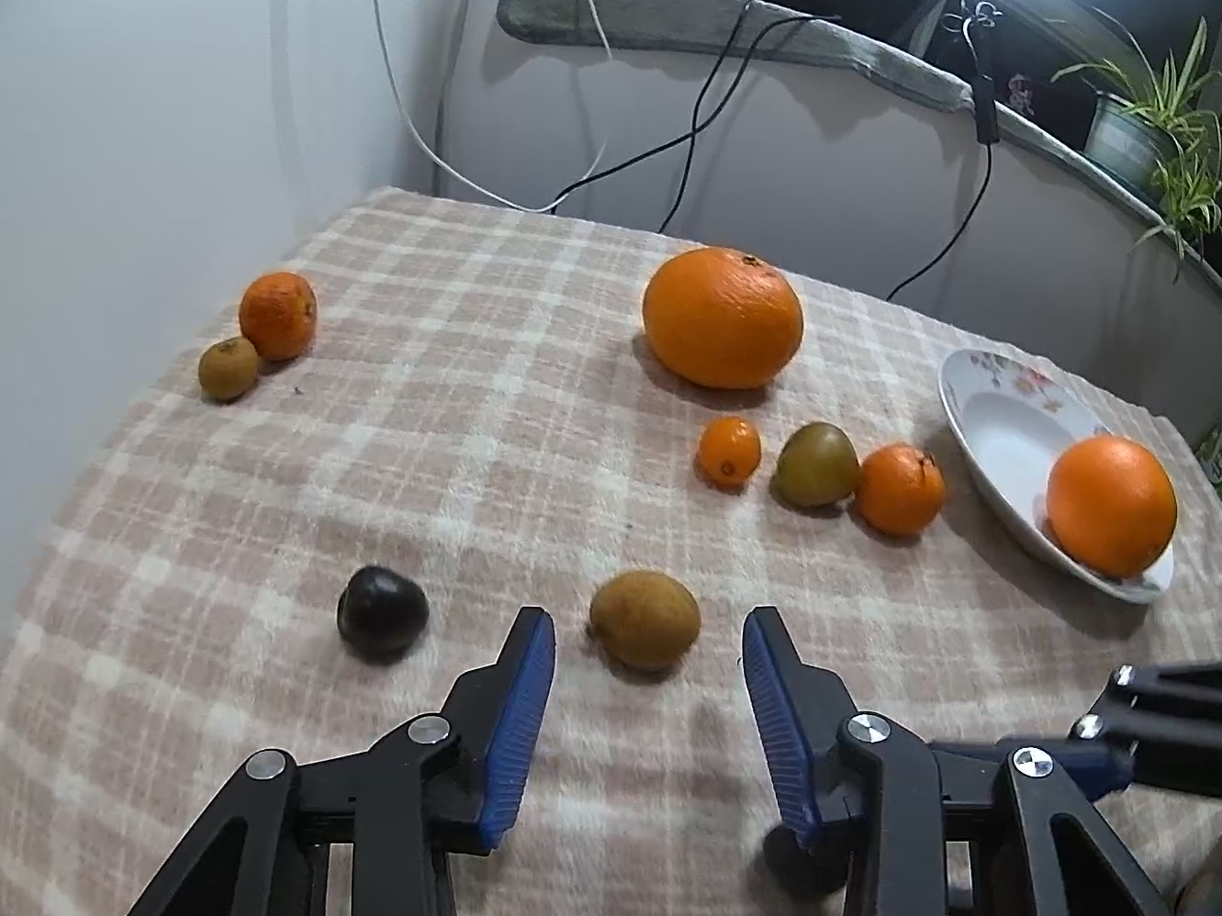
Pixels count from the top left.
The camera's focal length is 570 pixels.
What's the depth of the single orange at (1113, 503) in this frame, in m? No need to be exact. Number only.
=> 0.19
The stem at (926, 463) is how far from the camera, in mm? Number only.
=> 208
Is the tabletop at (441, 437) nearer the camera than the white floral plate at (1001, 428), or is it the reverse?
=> tabletop
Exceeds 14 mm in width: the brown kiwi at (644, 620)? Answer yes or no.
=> Yes.
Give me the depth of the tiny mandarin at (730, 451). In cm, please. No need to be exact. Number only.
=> 21
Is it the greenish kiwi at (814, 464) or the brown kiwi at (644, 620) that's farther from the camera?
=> greenish kiwi
